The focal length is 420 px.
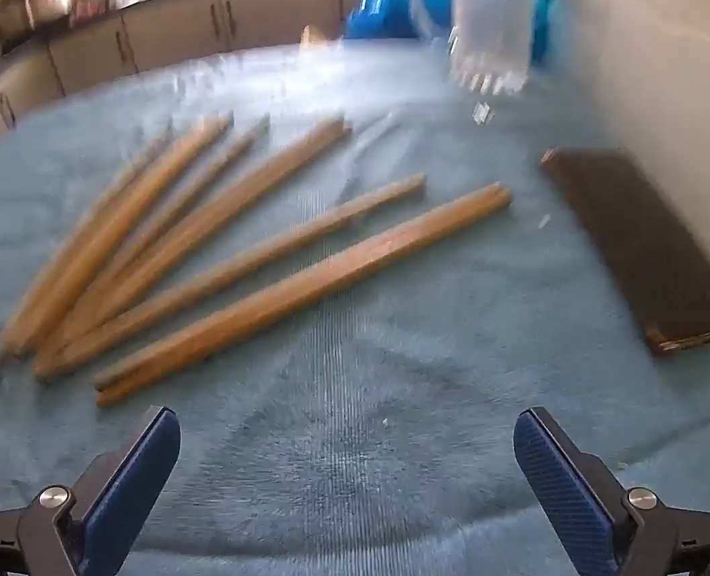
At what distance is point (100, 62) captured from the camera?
114.0 centimetres

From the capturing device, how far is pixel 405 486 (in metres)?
0.13

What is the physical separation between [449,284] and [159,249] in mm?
156

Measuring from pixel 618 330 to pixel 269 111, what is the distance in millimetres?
302

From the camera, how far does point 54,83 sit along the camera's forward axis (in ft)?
3.72

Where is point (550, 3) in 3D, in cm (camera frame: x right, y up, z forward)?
(30.4, 43.8, 47.2)

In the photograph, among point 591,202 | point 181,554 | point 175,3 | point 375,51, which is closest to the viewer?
point 181,554

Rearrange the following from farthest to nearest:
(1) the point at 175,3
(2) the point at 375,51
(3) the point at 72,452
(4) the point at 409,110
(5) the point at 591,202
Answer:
(1) the point at 175,3
(2) the point at 375,51
(4) the point at 409,110
(5) the point at 591,202
(3) the point at 72,452

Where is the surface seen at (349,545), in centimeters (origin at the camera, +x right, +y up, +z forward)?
(-0.1, -8.4, 11.6)

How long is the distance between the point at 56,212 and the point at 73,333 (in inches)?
5.50

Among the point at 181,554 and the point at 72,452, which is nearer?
the point at 181,554

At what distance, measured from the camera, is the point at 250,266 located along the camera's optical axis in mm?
199

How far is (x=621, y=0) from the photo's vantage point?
0.32 meters

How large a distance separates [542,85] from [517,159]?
0.18 meters

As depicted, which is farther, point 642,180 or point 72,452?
point 642,180

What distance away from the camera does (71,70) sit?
113.4 cm

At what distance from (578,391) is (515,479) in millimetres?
48

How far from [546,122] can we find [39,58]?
1.67 meters

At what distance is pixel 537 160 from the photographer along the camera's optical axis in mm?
261

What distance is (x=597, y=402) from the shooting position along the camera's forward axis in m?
0.14

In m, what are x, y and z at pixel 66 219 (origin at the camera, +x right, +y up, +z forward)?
(-0.208, 0.050, 0.243)

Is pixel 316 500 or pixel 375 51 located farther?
pixel 375 51

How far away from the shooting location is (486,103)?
0.32 m
